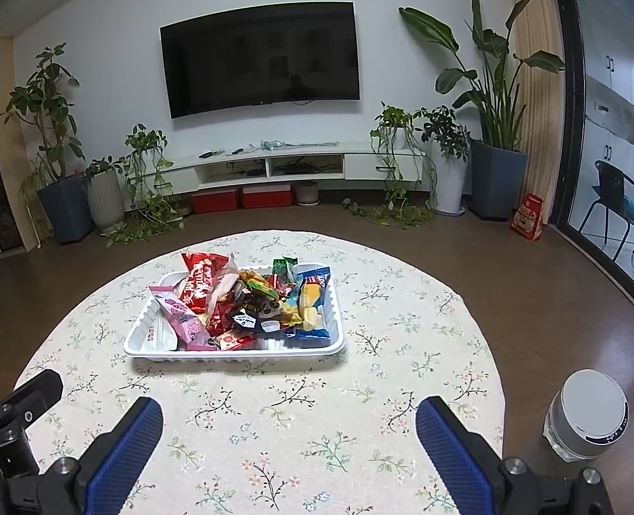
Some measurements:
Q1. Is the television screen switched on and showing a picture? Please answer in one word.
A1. No

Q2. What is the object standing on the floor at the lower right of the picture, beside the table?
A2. A round, lidded bin

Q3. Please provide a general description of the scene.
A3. The photo shows a living room in which a round table, covered with a floral cloth, holds a tray of packaged snacks. Behind it, a wall-mounted television hangs above a low white cabinet, with several potted plants on either side. Two dark gripper fingers with blue pads are visible at the bottom of the view.

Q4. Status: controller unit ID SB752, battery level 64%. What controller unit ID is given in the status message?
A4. The controller unit ID is SB752.

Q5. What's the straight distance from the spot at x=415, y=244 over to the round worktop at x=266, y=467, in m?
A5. ~1.6m

